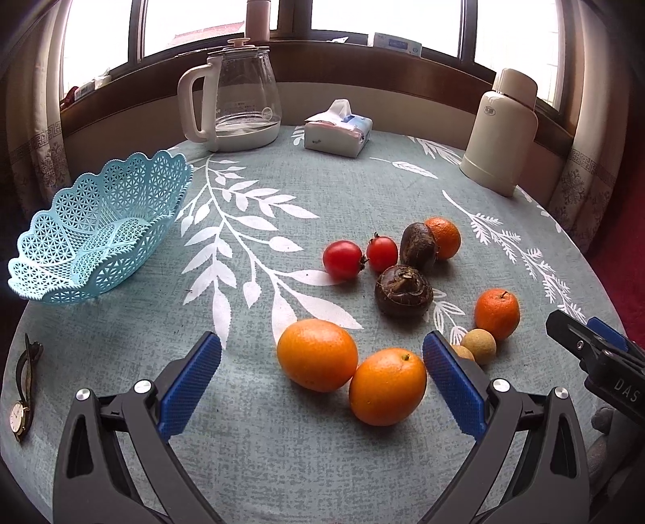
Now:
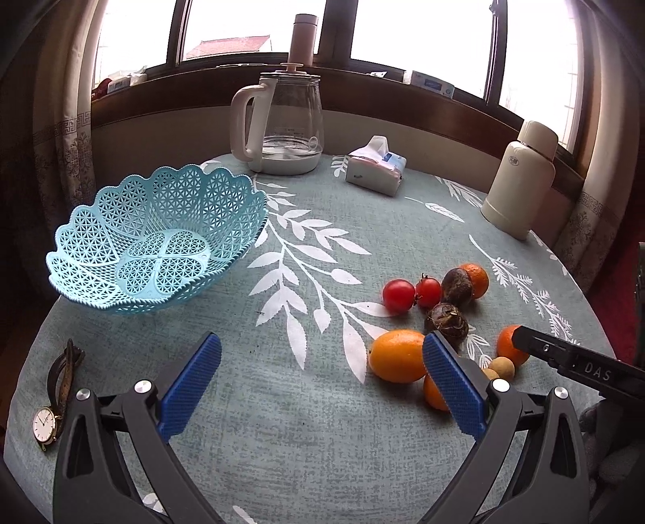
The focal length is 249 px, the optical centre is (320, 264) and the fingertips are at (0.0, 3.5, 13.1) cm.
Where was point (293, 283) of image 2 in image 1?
[226, 257]
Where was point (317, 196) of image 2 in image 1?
[268, 165]
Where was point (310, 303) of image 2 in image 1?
[240, 276]
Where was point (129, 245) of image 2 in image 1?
[84, 241]
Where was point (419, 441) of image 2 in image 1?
[359, 439]
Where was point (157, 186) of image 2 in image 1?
[107, 179]
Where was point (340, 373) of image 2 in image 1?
[264, 354]
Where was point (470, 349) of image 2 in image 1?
[438, 320]
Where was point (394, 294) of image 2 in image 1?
[336, 257]
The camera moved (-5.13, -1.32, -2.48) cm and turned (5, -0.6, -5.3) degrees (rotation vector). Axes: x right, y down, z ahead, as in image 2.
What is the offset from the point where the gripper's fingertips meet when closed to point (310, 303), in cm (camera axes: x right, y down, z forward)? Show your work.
Same point in image 1: (240, 276)
Lens distortion: small
Without the rotation = (240, 276) rotated by (-5, 0.6, 5.3) degrees = (241, 290)
Shift in x = 241 - 310 = -69 px
Pixels from centre = 241 - 320 = -79 px
Depth = (focal length · move right - pixels from centre · move ahead) / shift = (249 · (-5.13) - (-79) · (-2.48)) / (-69) = (-1277.37 - 195.92) / (-69) = -1473.29 / (-69) = 21.4 cm
Right of the camera = (x - centre x) · depth / focal length = (310 - 320) · 21.4 / 249 = -0.9 cm
Down from the camera = (y - centre y) · depth / focal length = (303 - 264) · 21.4 / 249 = 3.4 cm
Offset = (right, down, depth) - fingertips = (-0.9, 3.4, 21.4) - (0.0, 3.5, 13.1) = (-0.9, -0.1, 8.3) cm
Between the fingers? no
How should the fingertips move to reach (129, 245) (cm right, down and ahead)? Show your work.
Same point in image 1: (84, 241)
Lens distortion: too large to triangulate
Depth ≈ 21.0 cm
Right of the camera ≈ -20.6 cm
Down from the camera ≈ -2.0 cm
Offset = (right, down, depth) - fingertips = (-20.6, -2.0, 21.0) - (0.0, 3.5, 13.1) = (-20.6, -5.5, 7.9) cm
Between the fingers? no
